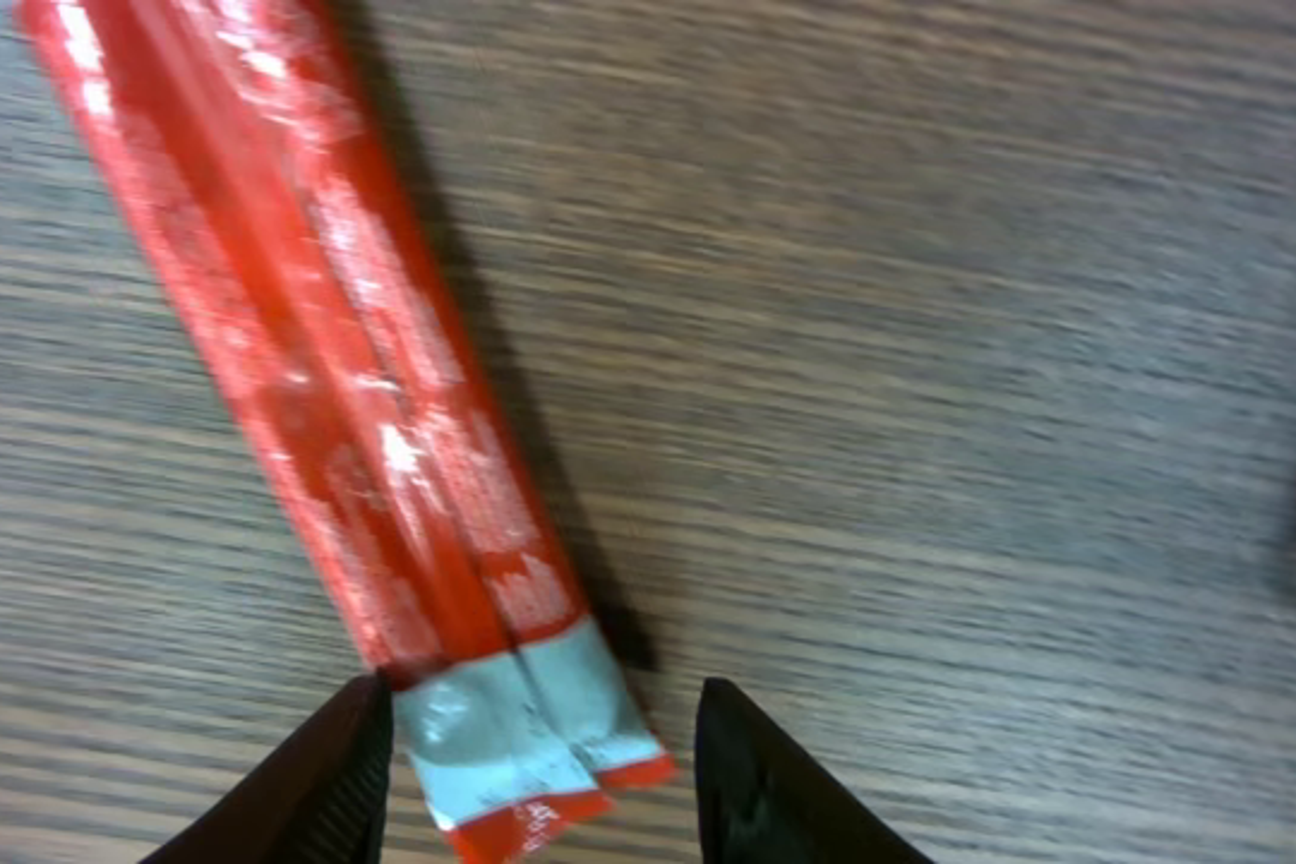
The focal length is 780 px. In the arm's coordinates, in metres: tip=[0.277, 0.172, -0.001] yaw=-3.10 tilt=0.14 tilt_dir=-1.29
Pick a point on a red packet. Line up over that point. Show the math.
Red packet: at (205, 85)
Going straight down, the gripper lands at: (540, 709)
Error right in the picture: about -0.034 m
Error up in the picture: about 0.071 m
Picture right, in the arm's axes = (cos(yaw), sin(yaw)) = (cos(-3.10), sin(-3.10)) = (-0.999, -0.042)
Picture up, in the arm's axes = (-sin(yaw), cos(yaw)) = (0.042, -0.999)
Move = error right * picture right + error up * picture up = -0.034 * (-0.999, -0.042) + 0.071 * (0.042, -0.999) = (0.037, -0.070) m
Goal = tip + move = (0.277, 0.172) + (0.037, -0.070) = (0.314, 0.102) m
Length of the move = sqrt(0.037^2 + (-0.070)^2) = 0.079 m
Lined up already (within 0.02 m)? 0.079 >= 0.02, so no
